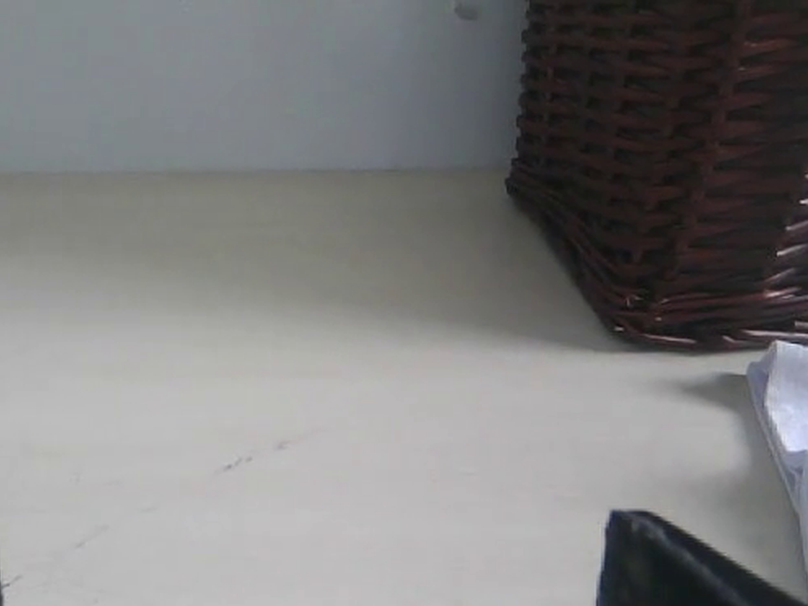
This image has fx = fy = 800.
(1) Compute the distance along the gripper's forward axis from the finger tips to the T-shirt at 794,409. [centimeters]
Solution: 26.6
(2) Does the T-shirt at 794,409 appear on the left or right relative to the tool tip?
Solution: right
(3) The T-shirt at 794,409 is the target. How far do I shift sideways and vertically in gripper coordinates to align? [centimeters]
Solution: 24.7 to the right, then 9.5 down
